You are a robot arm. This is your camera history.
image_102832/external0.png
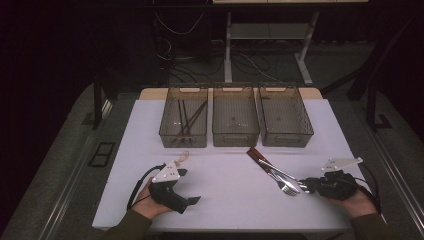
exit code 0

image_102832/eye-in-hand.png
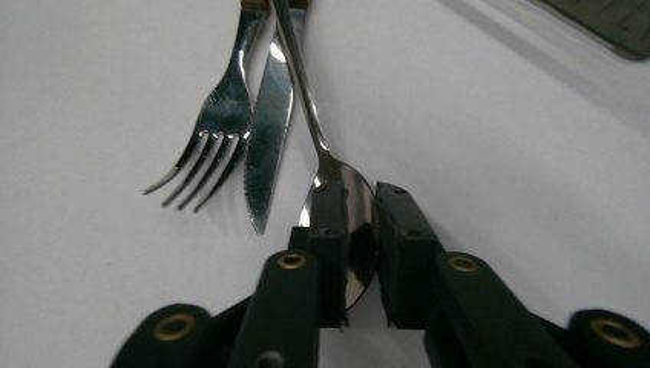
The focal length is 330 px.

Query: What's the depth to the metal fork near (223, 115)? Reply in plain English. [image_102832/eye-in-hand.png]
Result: Approximately 0.137 meters.
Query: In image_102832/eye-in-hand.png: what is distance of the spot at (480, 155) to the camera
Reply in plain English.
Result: Around 0.126 meters.
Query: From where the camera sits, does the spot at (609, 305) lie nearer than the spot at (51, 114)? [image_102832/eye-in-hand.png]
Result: Yes
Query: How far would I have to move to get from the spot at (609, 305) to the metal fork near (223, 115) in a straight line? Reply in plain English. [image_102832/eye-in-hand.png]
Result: Around 0.151 meters, point to point.
